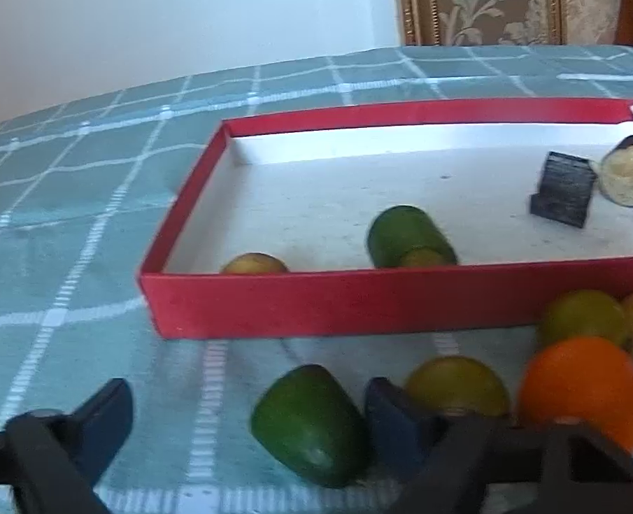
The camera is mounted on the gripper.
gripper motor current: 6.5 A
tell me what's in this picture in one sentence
a dark gripper is reaching around a green fruit or vegetable on a checked tablecloth, with an orange and other round fruit nearby and a shallow red-edged box holding a few items behind.
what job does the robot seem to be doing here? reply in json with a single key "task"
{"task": "picking up produce and sorting it into a box"}
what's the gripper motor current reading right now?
6.5 amps
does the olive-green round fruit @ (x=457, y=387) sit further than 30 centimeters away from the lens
No
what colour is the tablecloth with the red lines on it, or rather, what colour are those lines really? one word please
white
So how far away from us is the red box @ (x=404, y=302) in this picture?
19.2 centimeters
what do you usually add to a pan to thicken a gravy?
flour or cornstarch
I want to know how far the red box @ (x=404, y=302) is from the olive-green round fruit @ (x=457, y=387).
4.4 centimeters
